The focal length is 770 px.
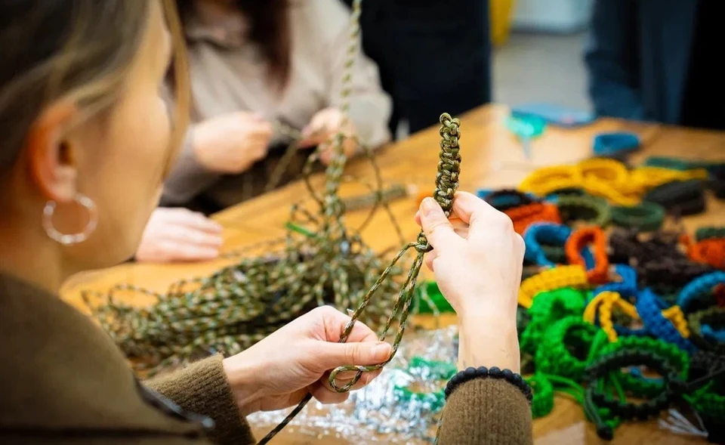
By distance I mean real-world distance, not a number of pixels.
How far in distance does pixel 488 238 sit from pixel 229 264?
1.72 feet

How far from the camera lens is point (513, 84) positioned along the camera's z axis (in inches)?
147

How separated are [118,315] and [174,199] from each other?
0.53m

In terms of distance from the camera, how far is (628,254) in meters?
0.97

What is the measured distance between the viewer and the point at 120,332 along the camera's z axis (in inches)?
34.8

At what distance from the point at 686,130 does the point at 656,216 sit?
48cm

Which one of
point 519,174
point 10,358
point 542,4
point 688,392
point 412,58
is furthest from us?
point 542,4

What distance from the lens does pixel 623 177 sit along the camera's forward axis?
1217mm

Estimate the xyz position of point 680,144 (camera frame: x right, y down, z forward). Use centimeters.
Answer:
(58, -14, 140)

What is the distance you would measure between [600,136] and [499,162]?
0.71ft

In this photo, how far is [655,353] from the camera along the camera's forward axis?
759 mm

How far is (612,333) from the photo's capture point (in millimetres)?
800

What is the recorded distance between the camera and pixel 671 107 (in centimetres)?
182

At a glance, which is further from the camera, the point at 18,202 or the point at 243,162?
the point at 243,162

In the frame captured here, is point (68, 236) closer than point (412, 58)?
Yes

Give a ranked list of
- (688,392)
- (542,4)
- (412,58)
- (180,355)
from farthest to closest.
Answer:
1. (542,4)
2. (412,58)
3. (180,355)
4. (688,392)

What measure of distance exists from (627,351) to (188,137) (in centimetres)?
89

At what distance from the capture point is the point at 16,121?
1.36 feet

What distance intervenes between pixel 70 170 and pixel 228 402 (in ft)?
0.95

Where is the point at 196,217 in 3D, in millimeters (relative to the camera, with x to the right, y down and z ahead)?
(-242, -7, 1126)

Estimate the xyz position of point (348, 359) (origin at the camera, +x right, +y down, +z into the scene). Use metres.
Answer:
(-0.01, 0.11, 0.64)

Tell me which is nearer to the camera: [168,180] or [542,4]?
[168,180]

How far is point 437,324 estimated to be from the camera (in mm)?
878
